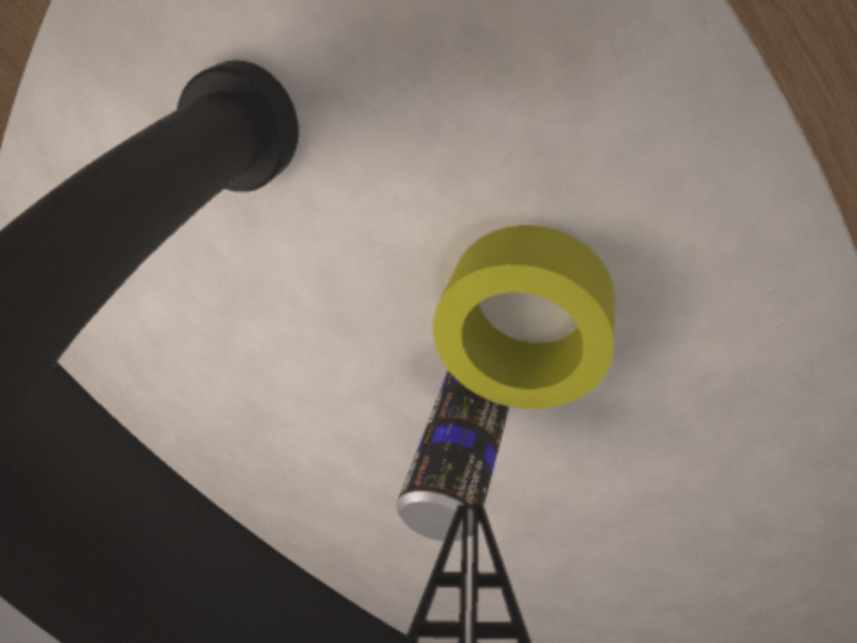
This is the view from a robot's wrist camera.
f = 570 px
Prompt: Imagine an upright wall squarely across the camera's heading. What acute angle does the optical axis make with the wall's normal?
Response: ~49°

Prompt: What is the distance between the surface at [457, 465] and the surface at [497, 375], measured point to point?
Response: ~6.7cm

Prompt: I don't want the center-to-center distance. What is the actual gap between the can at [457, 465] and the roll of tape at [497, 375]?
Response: ~0.5cm

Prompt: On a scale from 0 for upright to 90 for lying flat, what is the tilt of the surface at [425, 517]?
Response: ~90°

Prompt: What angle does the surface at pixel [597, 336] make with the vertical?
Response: ~90°

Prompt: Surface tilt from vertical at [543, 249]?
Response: ~0°

